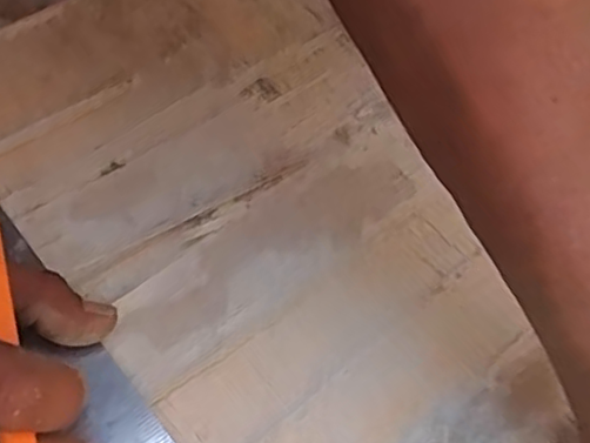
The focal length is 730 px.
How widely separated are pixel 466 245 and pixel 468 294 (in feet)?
0.081

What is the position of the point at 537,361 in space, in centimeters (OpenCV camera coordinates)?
(9.8, 5.7, 31.6)

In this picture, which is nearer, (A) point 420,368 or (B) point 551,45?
(B) point 551,45

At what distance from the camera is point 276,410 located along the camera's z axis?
11.36 inches

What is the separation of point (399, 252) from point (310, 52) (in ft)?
0.439

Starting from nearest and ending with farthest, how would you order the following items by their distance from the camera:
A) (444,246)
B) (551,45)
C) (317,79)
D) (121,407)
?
(551,45), (121,407), (444,246), (317,79)

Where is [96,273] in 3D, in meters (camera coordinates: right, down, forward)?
(-0.085, 0.022, 0.309)

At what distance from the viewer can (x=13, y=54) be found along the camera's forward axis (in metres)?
0.373

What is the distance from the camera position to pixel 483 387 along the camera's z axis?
0.306m

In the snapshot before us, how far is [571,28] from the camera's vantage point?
21.8cm

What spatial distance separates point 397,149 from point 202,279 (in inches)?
4.86

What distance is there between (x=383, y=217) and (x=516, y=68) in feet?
0.459

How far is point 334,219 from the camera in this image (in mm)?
344

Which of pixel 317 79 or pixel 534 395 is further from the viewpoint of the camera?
pixel 317 79

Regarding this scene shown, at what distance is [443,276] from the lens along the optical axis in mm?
334

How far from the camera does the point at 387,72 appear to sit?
9.90 inches

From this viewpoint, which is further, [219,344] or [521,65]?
[219,344]

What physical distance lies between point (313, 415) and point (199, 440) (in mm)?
46

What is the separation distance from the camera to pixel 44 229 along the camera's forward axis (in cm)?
31.6

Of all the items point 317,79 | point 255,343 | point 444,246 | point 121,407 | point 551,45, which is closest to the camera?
point 551,45

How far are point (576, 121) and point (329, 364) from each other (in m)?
0.135

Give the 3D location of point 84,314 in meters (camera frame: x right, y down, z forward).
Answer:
(-0.081, 0.036, 0.274)

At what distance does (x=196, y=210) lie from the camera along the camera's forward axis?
0.334 metres
